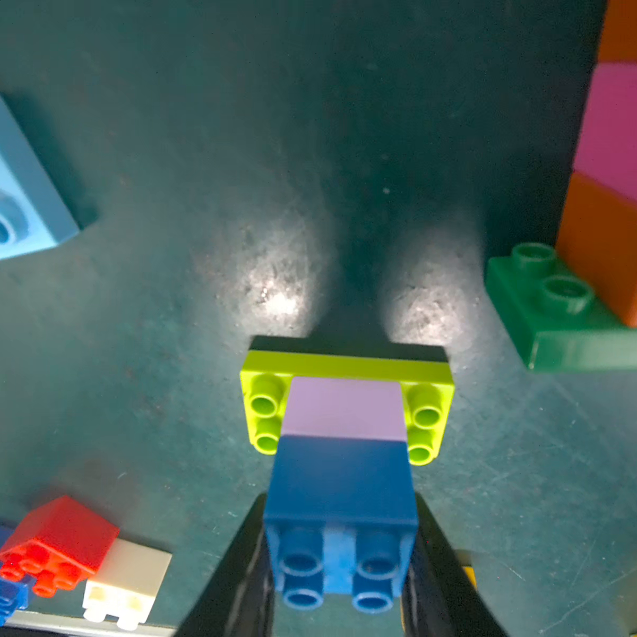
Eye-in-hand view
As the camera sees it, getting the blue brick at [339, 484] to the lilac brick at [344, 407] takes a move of 0.2 centimetres right, 1.1 centimetres up and 1.7 centimetres forward.
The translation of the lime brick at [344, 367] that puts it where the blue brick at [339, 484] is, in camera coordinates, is 0.3 centimetres left, 1.8 centimetres down and 3.2 centimetres back.
